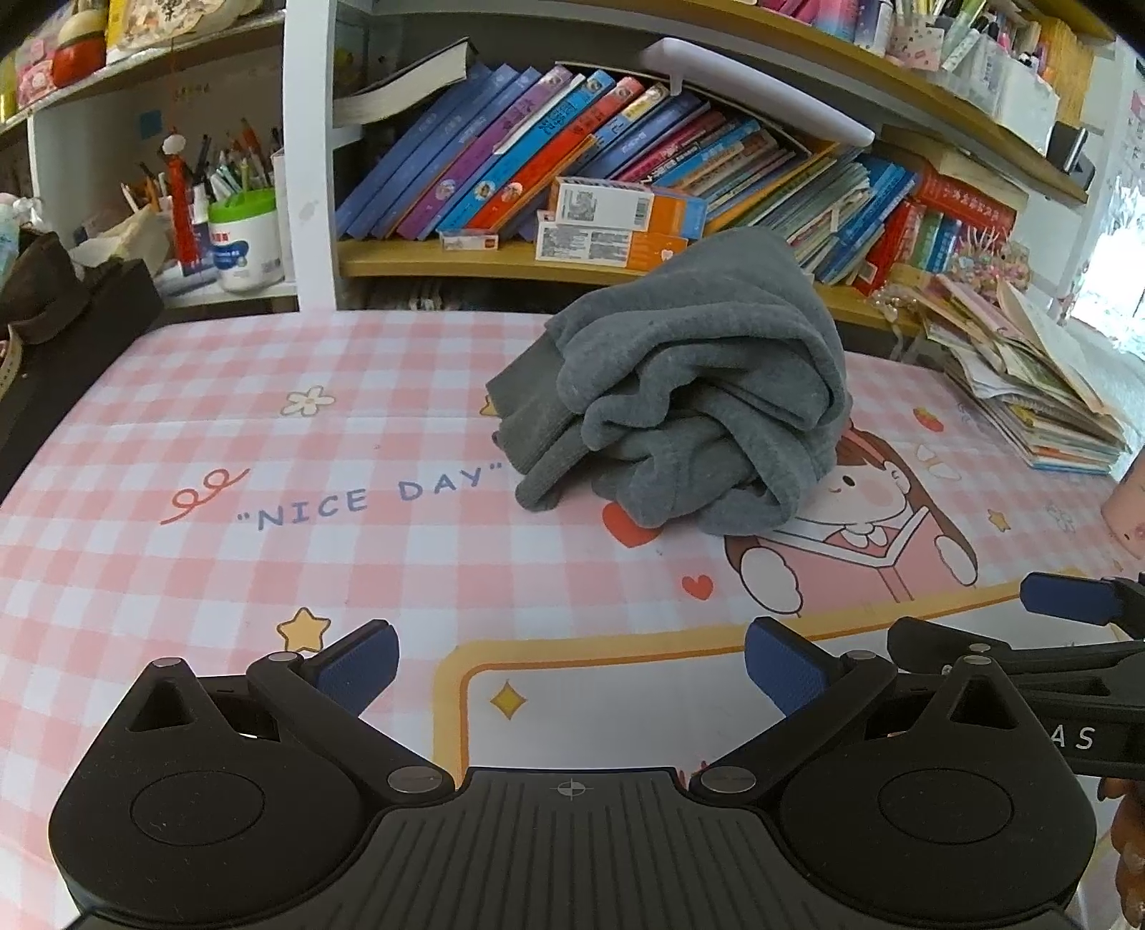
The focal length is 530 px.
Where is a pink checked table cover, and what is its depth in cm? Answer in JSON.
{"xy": [237, 429], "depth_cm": 30.4}
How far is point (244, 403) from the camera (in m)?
0.326
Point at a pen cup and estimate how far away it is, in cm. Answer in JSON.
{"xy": [242, 237], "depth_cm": 41.8}
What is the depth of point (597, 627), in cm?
23.5
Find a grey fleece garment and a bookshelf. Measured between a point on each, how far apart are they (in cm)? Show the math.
Grey fleece garment: pixel (688, 400), depth ~ 25.6 cm
Bookshelf: pixel (643, 144), depth ~ 44.2 cm
Difference across the image ~ 29.9 cm
Depth difference = 44.2 - 25.6 = 18.6 cm
Straight-line distance = sqrt(difference across the image**2 + depth difference**2) = sqrt(29.9**2 + 18.6**2) = 35.2 cm
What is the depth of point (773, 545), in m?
0.286
